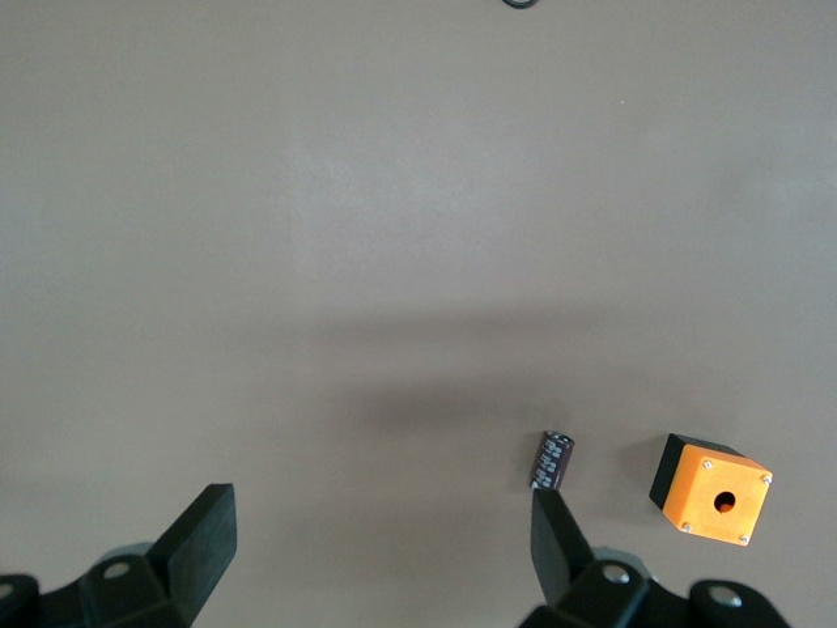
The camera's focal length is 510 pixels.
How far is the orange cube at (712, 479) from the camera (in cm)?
51.0
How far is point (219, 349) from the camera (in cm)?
51.5
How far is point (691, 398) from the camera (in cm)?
52.8
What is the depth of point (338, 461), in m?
0.533
